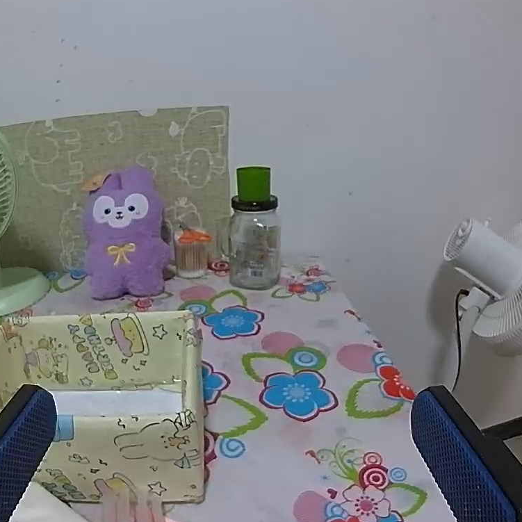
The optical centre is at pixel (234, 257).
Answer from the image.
If the camera's axes are x right, y down, z forward, what are the coordinates of the green lid relative to the camera, in centimeters? 3.1, -12.7, 62.1
Hey, could you tell me where the purple plush toy sits relative to the gripper camera? Give me x, y, z in centimeters, with the axes defined as x right, y down, z forward. -17.3, -7.5, 65.4
